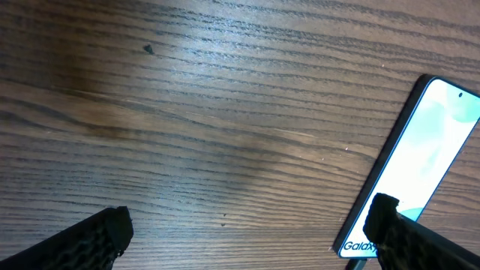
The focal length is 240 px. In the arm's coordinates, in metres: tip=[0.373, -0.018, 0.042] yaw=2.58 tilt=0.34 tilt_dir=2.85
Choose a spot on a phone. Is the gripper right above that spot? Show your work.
Phone: pixel (437, 120)
Spot straight below the gripper: (210, 164)
Offset right in the picture ~ 0.167 m
Offset up in the picture ~ 0.014 m
Picture right, in the arm's axes = (cos(yaw), sin(yaw)) = (cos(2.58), sin(2.58)) = (-0.846, 0.533)
Picture up, in the arm's axes = (-sin(yaw), cos(yaw)) = (-0.533, -0.846)
Move = offset right * picture right + offset up * picture up = 0.167 * (-0.846, 0.533) + 0.014 * (-0.533, -0.846) = (-0.149, 0.077) m
Target = tip + move = (0.373, -0.018) + (-0.149, 0.077) = (0.224, 0.059) m
Distance to move = sqrt((-0.149)**2 + 0.077**2) = 0.168 m
Lined up (within 0.02 m)? 0.168 >= 0.02, so no
